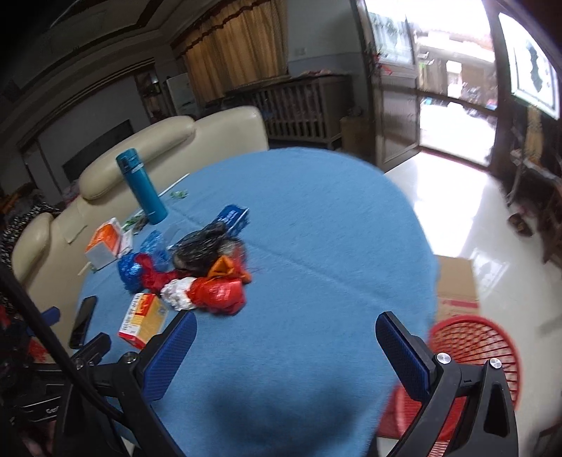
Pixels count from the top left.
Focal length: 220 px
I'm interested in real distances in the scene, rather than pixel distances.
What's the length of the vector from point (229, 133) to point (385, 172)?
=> 4.6 feet.
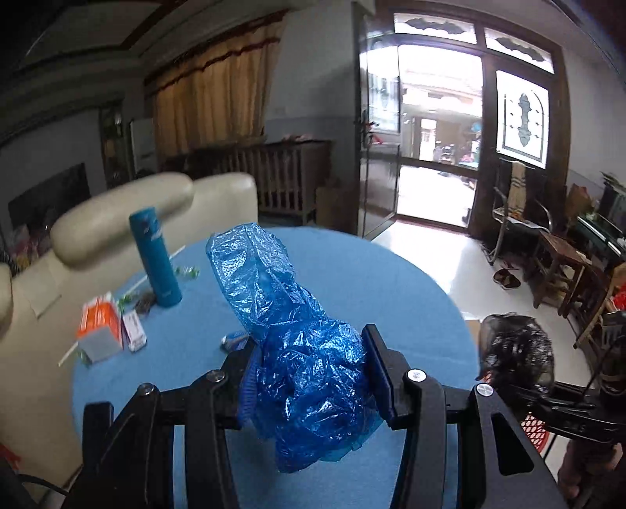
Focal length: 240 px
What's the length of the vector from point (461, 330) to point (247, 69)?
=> 10.9 feet.
